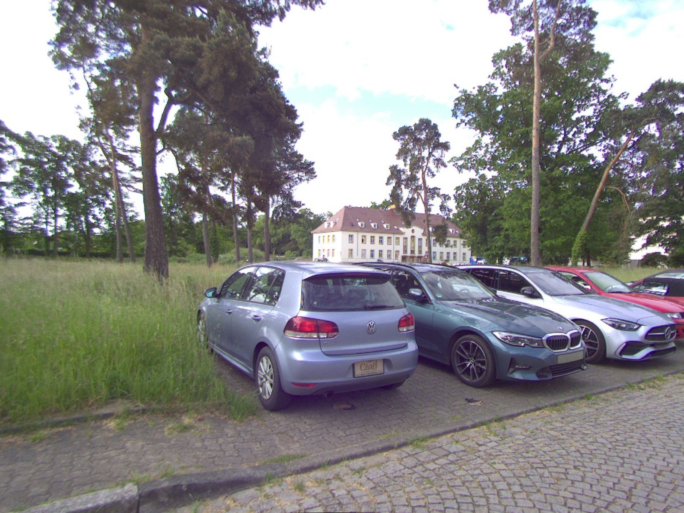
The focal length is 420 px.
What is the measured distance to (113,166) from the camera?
1608 inches

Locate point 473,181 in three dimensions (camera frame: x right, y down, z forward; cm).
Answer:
(2394, -1308, 7705)

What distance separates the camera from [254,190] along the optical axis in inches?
437

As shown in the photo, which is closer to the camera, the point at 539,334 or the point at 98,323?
the point at 98,323

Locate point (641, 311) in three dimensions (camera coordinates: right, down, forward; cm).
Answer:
(470, 82, 664)

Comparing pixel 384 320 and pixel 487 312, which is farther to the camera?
pixel 487 312

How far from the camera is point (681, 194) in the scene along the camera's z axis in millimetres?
47736

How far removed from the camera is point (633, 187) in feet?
149

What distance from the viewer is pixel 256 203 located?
9.52 m

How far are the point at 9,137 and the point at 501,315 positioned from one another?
101m

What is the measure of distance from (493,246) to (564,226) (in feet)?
85.8

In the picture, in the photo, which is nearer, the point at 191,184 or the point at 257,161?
the point at 257,161

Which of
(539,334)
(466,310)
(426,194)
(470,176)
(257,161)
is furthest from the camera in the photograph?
(470,176)

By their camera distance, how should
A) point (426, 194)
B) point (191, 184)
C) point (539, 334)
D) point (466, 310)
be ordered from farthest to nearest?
point (426, 194)
point (191, 184)
point (466, 310)
point (539, 334)

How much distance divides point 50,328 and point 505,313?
508cm

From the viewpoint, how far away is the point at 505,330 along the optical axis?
5.04 metres

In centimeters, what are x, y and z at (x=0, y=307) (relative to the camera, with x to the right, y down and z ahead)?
(-360, 52, 439)

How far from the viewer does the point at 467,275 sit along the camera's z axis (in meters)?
7.19

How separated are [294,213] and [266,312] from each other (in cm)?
4779

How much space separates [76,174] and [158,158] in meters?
2.02

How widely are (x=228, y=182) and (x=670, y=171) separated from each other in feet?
174

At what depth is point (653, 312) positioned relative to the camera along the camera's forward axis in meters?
6.66

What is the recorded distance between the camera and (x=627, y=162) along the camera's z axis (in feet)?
148
